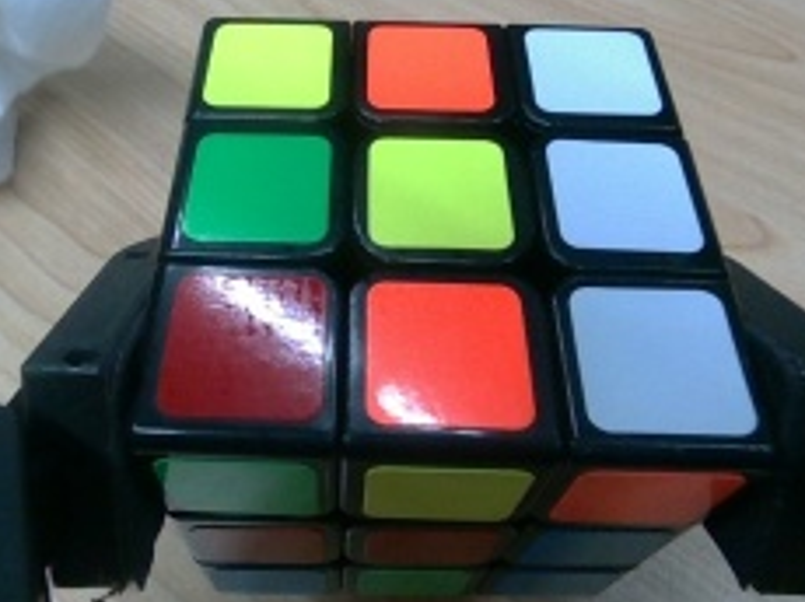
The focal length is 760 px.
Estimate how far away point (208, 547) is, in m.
0.09
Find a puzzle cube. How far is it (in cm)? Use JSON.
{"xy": [442, 292], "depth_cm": 7.6}
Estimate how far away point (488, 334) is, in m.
0.07
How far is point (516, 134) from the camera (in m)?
0.09
